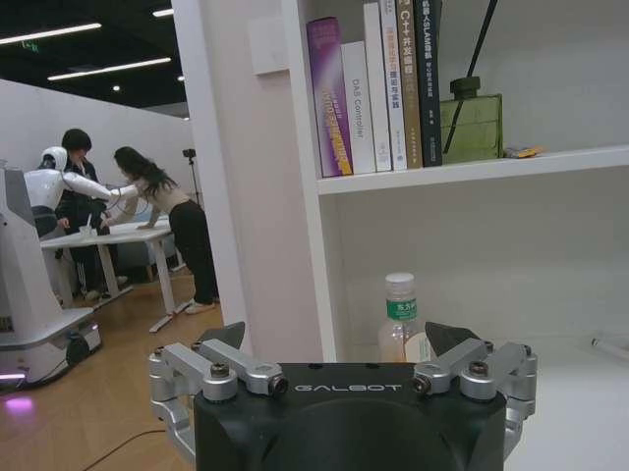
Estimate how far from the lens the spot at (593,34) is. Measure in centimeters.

Around 61.4 cm.

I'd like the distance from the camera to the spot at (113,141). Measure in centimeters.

Somewhere near 453.1 cm.

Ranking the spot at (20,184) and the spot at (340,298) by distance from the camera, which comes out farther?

The spot at (20,184) is farther.

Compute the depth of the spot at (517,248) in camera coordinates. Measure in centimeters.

69.9 cm, roughly.

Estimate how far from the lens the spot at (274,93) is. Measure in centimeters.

70.9 cm or so.

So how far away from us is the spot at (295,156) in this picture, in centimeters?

72.7 cm from the camera.

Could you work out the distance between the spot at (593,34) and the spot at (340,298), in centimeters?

Roughly 58.7 cm in a straight line.

